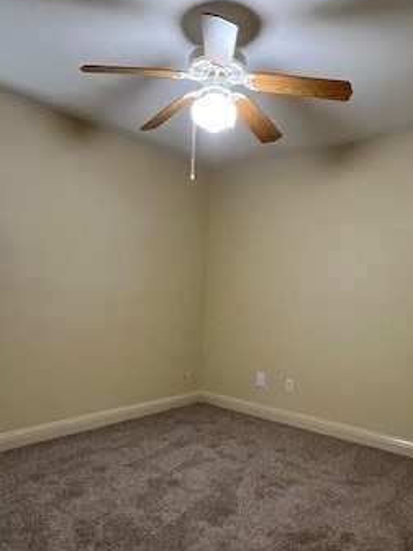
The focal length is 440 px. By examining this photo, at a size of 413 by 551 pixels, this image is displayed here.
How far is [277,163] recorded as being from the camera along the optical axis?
13.2 feet

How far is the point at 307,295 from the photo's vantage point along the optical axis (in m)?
3.75

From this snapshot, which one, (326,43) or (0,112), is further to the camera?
(0,112)

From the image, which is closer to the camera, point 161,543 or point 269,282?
point 161,543

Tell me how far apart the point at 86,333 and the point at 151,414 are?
1.03 meters

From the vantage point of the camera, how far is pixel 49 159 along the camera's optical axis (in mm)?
3213

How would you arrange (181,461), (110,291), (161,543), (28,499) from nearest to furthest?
(161,543), (28,499), (181,461), (110,291)

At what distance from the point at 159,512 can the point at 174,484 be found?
13.2 inches

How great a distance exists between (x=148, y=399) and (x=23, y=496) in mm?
1726

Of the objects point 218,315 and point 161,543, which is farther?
point 218,315

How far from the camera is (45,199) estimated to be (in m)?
3.17

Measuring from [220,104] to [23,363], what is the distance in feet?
7.04

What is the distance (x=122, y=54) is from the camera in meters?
2.46

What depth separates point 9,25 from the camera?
88.9 inches

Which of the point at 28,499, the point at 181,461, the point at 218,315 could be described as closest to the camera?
the point at 28,499

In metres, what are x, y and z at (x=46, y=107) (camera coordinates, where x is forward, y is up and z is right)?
(3.19, 1.11, -1.10)

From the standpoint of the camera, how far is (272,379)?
3.89 meters

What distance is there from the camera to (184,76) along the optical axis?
2138 mm

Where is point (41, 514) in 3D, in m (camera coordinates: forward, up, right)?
(2.05, -1.23, -0.84)

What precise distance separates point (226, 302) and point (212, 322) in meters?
0.27

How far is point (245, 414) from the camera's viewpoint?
13.1 ft

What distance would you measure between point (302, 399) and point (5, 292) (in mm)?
2509

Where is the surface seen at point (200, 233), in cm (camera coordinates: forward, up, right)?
(439, 36, -6)
